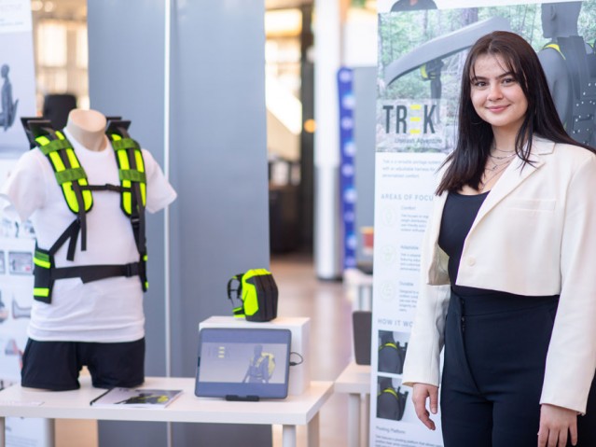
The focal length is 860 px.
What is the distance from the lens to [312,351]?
253 inches

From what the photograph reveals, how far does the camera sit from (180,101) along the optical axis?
3.56 metres

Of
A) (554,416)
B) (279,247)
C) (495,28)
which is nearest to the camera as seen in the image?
(554,416)

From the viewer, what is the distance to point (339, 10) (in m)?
9.79

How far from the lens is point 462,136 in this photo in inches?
81.6

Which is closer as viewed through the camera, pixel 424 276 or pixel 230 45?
pixel 424 276

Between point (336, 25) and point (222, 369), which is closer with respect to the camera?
point (222, 369)

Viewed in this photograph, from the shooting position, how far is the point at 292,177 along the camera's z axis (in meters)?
13.2

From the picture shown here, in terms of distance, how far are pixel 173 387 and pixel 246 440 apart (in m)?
0.63

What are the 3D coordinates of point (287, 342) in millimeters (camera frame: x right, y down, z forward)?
(-34, 396, 2869)

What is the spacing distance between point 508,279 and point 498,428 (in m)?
0.33

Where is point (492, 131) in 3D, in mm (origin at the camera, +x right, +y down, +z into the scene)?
(468, -222, 2062)

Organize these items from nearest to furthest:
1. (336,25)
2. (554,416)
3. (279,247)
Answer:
(554,416) < (336,25) < (279,247)

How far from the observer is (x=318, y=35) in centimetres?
991

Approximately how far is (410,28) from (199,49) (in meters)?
1.02

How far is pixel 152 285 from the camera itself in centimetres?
366

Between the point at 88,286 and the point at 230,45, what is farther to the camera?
the point at 230,45

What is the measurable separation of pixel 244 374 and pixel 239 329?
0.51 ft

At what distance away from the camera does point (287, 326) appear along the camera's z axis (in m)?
2.92

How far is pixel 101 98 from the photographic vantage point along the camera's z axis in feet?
12.0

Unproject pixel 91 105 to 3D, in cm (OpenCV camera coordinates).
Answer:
(-87, -50, 363)

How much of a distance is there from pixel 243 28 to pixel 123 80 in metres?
0.57

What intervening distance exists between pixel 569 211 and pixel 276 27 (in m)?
12.3
